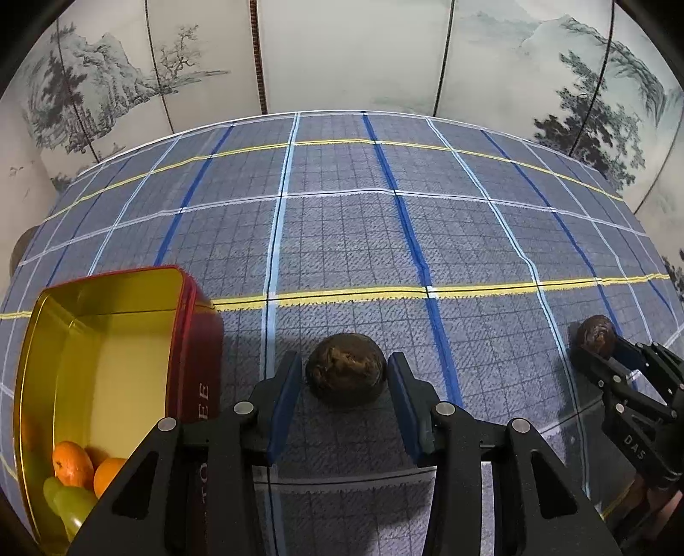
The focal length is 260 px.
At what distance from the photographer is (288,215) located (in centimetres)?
20.6

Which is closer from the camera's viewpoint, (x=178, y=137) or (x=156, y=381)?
(x=156, y=381)

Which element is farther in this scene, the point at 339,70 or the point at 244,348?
the point at 339,70

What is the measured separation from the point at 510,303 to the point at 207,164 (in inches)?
13.46

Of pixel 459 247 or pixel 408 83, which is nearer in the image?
pixel 459 247

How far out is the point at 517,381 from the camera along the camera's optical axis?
0.133 metres

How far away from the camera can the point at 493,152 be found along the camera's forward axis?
0.301 metres

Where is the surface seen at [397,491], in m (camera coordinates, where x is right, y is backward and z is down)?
(0.028, -0.102, 0.102)

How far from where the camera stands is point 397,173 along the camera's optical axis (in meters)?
0.245

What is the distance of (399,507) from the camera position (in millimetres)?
97

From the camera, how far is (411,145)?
11.25 inches

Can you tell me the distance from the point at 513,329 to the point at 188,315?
0.645 ft

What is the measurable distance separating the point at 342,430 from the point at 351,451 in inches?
0.47

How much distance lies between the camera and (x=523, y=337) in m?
0.149

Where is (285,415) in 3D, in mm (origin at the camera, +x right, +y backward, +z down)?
(-20, -83, 44)

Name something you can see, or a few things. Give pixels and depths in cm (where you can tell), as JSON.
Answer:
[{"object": "dark brown round fruit", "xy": [345, 369], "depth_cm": 11.5}, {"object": "blue-grey checked cloth", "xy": [342, 235], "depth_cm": 19.4}, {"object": "painted folding screen", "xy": [342, 56]}]

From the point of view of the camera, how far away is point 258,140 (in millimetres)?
291

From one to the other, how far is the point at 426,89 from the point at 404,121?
1.306 feet
